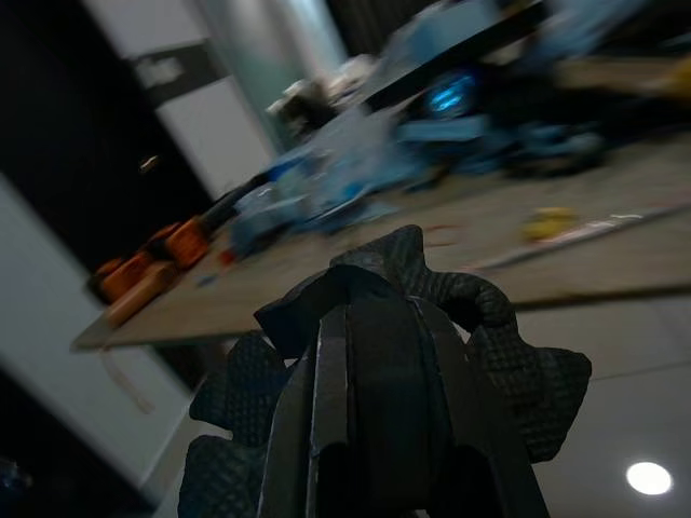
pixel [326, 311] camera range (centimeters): 13.0
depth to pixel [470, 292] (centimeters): 12.1
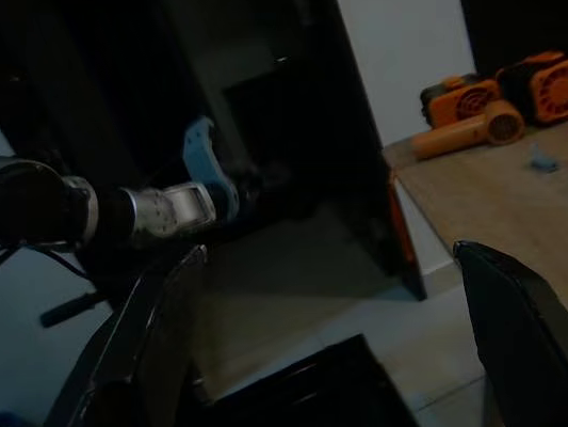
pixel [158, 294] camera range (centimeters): 7.7
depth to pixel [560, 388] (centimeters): 6.3
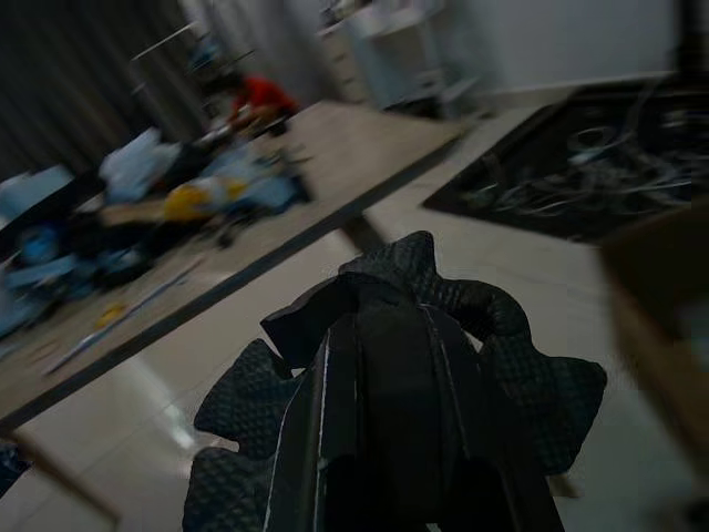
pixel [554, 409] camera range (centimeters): 9.5
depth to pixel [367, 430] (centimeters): 7.3
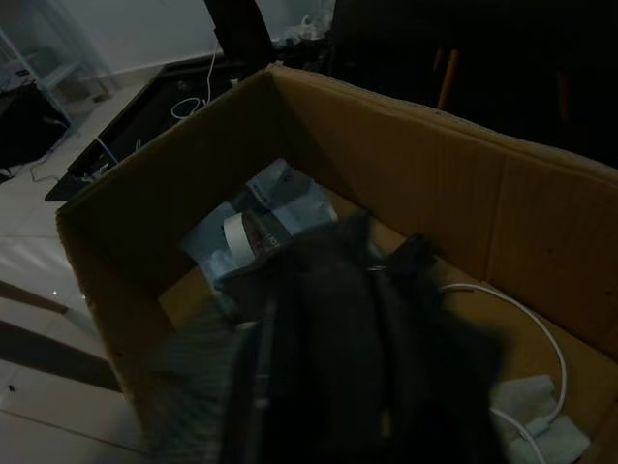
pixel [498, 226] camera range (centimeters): 29.4
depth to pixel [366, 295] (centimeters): 8.6
